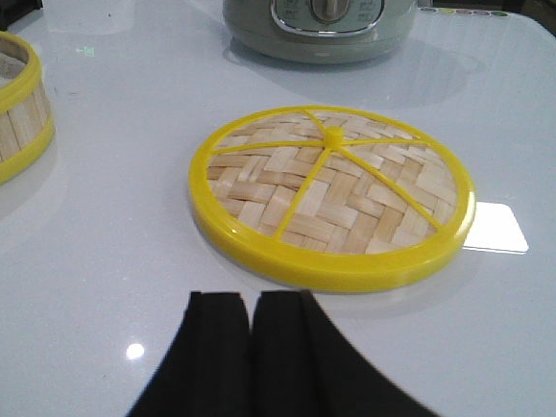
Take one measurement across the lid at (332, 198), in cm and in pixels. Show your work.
True size ≈ 20.2 cm
Edges: (190, 178), (472, 218)
Apparent size = √((472 − 190)² + (218 − 178)²) = 285 px
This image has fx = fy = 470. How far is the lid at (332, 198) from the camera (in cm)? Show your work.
Distance = focal length × true size / apparent size = 470 × 20.2 / 285 = 33.3 cm
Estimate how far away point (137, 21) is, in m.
0.690
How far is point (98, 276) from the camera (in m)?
0.302
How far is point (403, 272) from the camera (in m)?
0.292
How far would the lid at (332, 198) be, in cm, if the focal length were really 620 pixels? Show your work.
Distance = focal length × true size / apparent size = 620 × 20.2 / 285 = 43.9 cm
